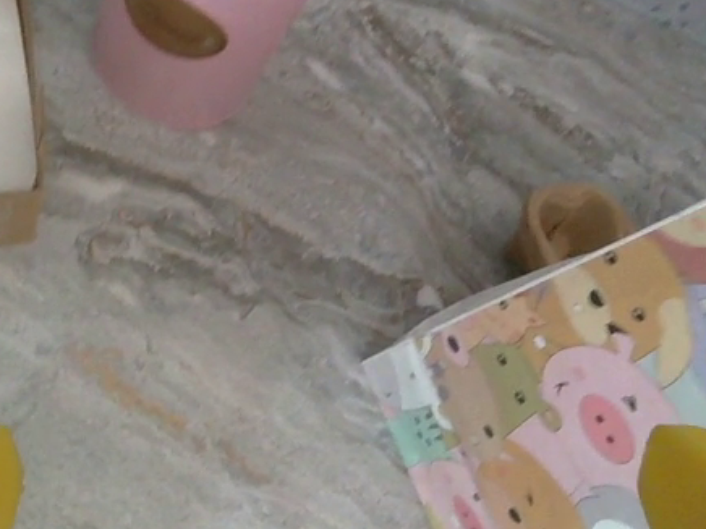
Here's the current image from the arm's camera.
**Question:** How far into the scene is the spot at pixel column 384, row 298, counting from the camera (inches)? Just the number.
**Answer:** 16.4

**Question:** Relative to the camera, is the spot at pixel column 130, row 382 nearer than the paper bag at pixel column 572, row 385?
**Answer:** No

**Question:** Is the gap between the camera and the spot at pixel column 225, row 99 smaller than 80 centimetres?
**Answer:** Yes

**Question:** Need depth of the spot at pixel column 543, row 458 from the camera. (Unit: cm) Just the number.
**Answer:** 28.3

